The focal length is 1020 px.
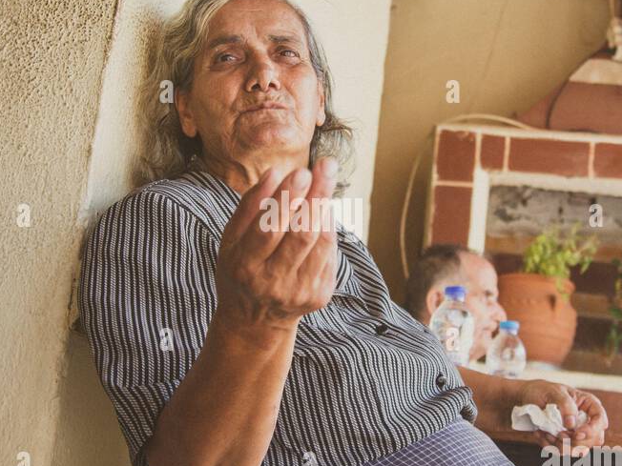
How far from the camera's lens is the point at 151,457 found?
0.98m

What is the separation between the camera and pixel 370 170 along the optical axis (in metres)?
2.45

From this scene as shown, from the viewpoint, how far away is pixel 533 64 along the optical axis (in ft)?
13.2

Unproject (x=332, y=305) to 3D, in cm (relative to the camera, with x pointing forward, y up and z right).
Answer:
(128, -9, 3)

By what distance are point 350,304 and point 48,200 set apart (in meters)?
0.41

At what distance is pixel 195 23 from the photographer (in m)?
1.34

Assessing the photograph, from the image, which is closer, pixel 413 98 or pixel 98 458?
pixel 98 458

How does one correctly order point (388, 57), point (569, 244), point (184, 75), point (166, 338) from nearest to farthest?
1. point (166, 338)
2. point (184, 75)
3. point (569, 244)
4. point (388, 57)

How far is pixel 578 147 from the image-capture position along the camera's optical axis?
11.5 feet

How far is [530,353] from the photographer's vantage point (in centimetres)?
339

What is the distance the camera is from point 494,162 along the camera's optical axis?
3.53 m

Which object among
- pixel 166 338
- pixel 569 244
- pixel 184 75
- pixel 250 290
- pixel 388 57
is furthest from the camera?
pixel 388 57

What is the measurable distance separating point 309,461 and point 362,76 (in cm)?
137

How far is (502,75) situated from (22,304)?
318 centimetres

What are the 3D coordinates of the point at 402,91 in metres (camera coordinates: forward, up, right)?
(4.09, 0.57, 0.36)

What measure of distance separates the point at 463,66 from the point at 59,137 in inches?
122

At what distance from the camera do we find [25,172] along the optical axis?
115 centimetres

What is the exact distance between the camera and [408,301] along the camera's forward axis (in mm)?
2500

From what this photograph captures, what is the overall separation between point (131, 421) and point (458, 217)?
8.57ft

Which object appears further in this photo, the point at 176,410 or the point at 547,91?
the point at 547,91

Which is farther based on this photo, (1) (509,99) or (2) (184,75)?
(1) (509,99)

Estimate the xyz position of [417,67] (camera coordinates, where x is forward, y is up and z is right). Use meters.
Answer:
(4.12, 0.66, 0.43)

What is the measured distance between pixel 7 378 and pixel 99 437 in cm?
14
